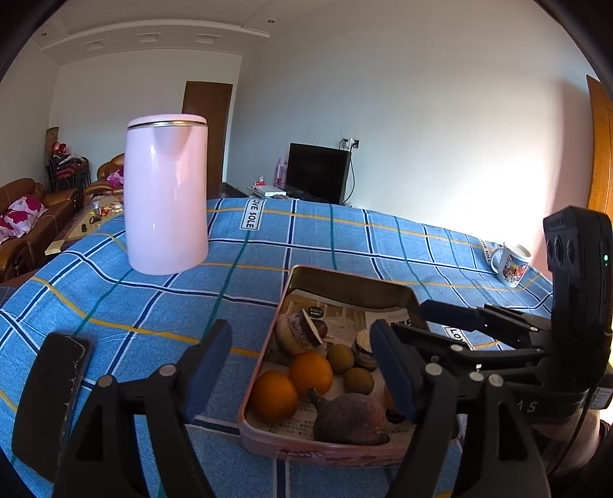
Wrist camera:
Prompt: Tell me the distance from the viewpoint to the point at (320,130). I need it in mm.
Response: 1940 millimetres

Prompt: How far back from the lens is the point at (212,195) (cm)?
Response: 370.4 centimetres

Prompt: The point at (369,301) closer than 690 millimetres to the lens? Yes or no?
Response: yes

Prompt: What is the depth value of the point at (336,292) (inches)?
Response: 11.3 inches

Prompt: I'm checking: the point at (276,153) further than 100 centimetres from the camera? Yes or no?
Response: yes

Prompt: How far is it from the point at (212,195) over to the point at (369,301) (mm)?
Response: 3951 millimetres

